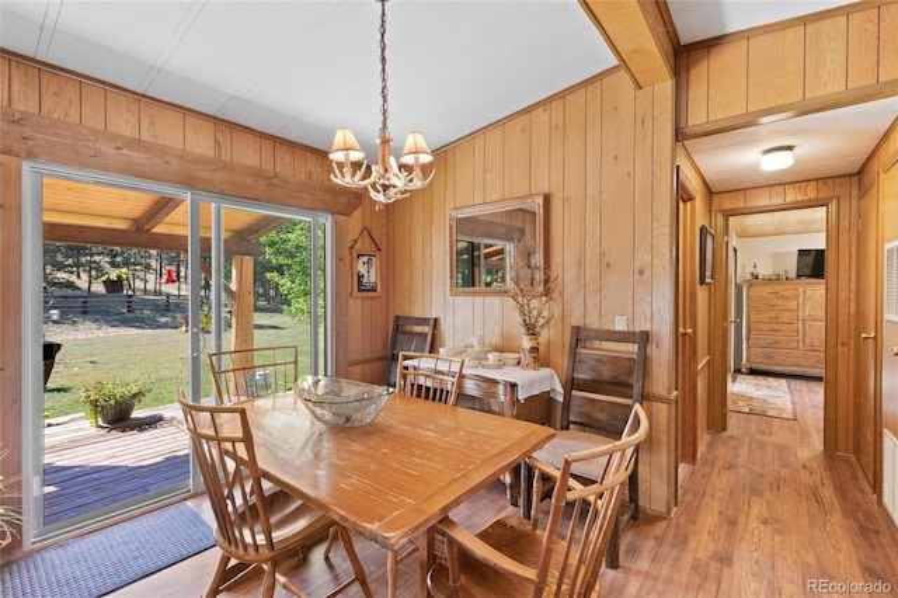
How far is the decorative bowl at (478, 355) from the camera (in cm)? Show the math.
Edge pixels: (464, 351), (490, 351)
Actual span ≈ 19.9 cm
Span in the image = 490 - 464 = 26 px
Focal length ≈ 420 px
Depth = focal length * actual span / span in the image = 420 * 19.9 / 26 = 321.5 cm
